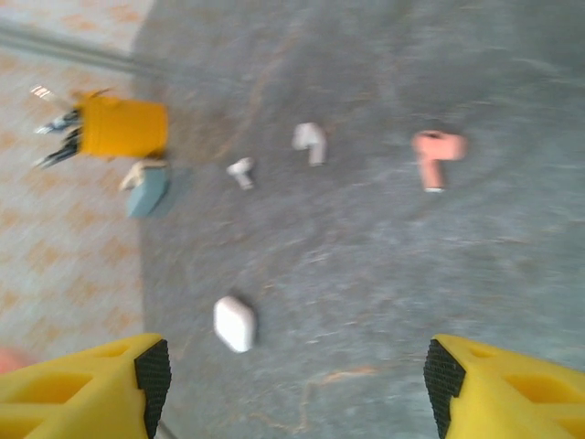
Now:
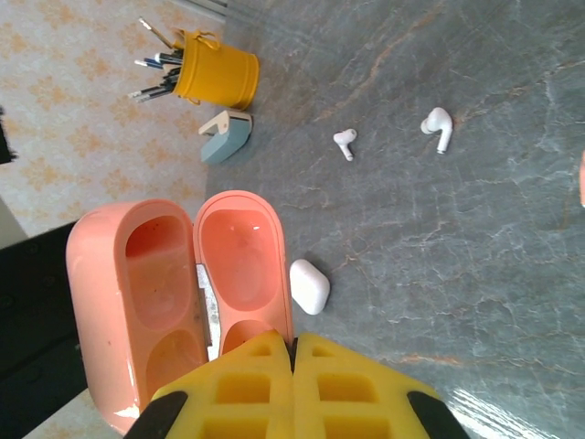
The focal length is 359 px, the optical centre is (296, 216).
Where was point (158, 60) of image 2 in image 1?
[57, 123]
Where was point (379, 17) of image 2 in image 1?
[251, 50]
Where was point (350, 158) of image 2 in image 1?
[250, 186]
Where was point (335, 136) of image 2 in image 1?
[231, 168]
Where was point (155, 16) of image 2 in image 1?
[60, 82]
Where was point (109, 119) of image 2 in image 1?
[24, 190]
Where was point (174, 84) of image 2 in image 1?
[79, 144]
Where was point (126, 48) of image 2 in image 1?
[32, 118]
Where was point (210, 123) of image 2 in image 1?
[128, 177]
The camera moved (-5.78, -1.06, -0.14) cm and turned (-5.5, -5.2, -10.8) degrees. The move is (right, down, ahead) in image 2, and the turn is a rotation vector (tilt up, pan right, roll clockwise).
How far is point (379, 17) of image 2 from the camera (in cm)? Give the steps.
Match in image 1: (251, 50)
Lens distortion: small
Without the rotation = (251, 50) rotated by (5.5, 5.2, 10.8) degrees = (319, 4)
Parallax in x = 319 - 379 = -60 px
Pixels from centre = 319 - 296 = 23 px
Depth = (focal length × move right - pixels from centre × move ahead) / parallax = (359 × (-5.78) - 23 × (-0.14)) / (-60) = (-2075.02 - (-3.22)) / (-60) = -2071.8 / (-60) = 34.5 cm
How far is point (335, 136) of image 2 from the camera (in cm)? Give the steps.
Match in image 1: (231, 168)
Lens distortion: small
Without the rotation = (231, 168) rotated by (5.5, 5.2, 10.8) degrees = (277, 125)
Parallax in x = 277 - 335 = -58 px
Pixels from centre = 277 - 296 = -19 px
Depth = (focal length × move right - pixels from centre × move ahead) / parallax = (359 × (-5.78) - (-19) × (-0.14)) / (-58) = (-2075.02 - 2.66) / (-58) = -2077.68 / (-58) = 35.8 cm
